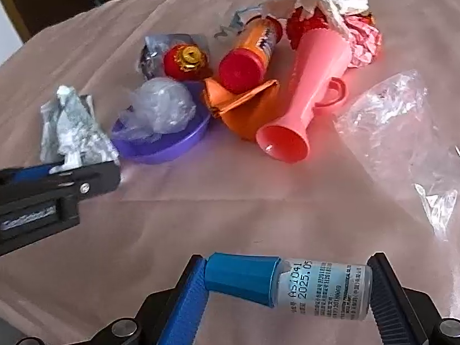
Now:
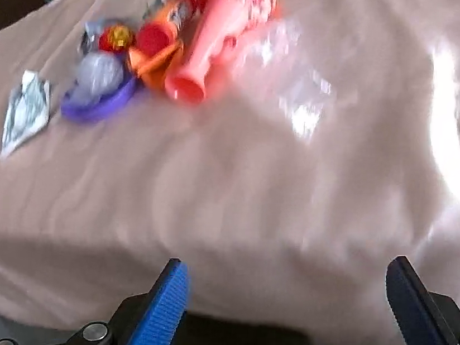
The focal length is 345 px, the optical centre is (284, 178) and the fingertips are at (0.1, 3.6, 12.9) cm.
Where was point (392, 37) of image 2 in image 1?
out of view
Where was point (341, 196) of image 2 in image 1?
out of view
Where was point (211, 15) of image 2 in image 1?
[313, 51]
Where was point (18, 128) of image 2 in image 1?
[59, 150]
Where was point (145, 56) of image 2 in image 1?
[228, 91]
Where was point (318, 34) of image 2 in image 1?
[432, 90]
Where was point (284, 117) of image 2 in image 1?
[415, 199]
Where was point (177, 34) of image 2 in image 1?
[267, 67]
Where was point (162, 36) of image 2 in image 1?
[252, 67]
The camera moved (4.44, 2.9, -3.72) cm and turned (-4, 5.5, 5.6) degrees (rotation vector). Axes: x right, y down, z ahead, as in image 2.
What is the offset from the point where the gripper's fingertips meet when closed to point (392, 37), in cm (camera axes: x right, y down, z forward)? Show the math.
In image 1: out of view, so can't triangulate
Depth by eye ≈ 22.7 cm
Right of the camera ≈ 7.8 cm
Down from the camera ≈ -10.3 cm
Offset = (right, down, depth) − fingertips = (7.8, -10.3, 22.7) − (0.1, 3.6, 12.9) = (7.7, -13.9, 9.8) cm
Would closing now pinch that exact spot? no
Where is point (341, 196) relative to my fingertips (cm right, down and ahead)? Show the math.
In image 1: out of view, so can't triangulate
Depth by eye ≈ 16.0 cm
Right of the camera = (x − centre x) × depth / focal length = (341 − 284) × 16.0 / 345 = 2.6 cm
Down from the camera = (y − centre y) × depth / focal length = (196 − 178) × 16.0 / 345 = 0.8 cm
Offset = (right, down, depth) − fingertips = (2.6, 0.8, 16.0) − (0.1, 3.6, 12.9) = (2.5, -2.8, 3.1) cm
Would closing now pinch that exact spot? no
